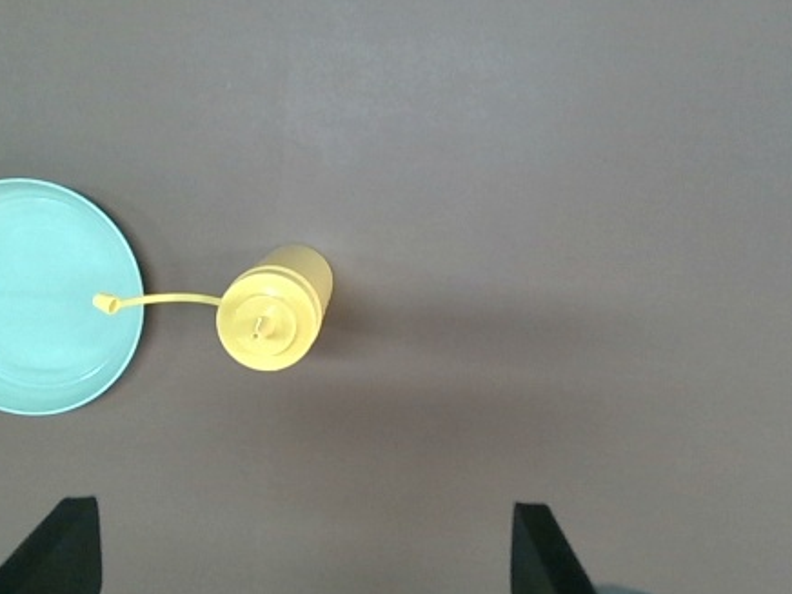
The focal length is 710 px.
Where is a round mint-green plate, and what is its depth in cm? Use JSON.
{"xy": [13, 260], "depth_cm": 59.0}
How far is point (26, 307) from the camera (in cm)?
59.5
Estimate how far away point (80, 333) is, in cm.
59.6
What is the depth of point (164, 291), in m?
0.60
